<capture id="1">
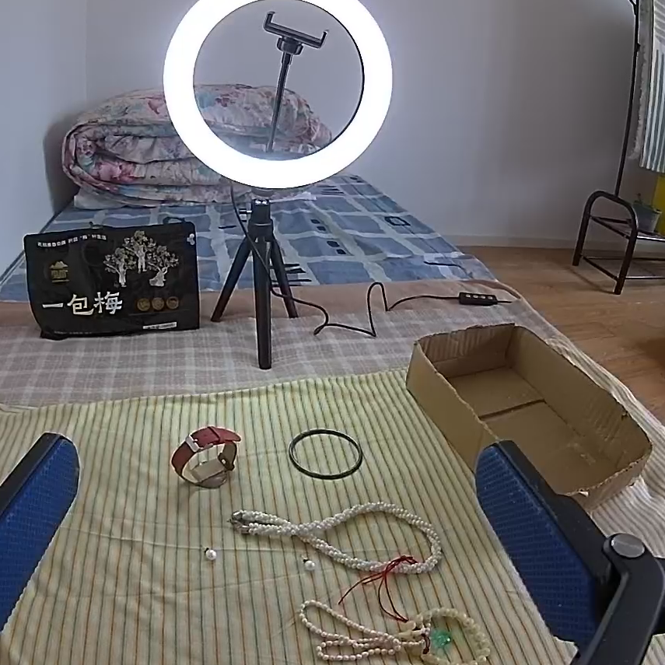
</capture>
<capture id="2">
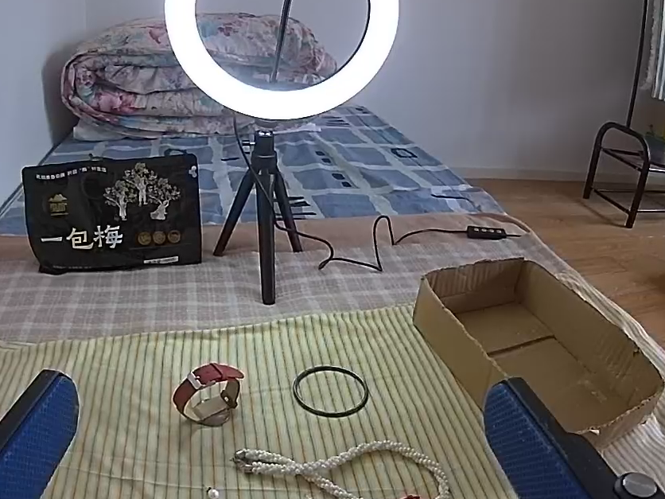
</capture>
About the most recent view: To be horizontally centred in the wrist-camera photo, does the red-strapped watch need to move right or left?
right
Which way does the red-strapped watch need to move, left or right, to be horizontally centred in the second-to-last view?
right
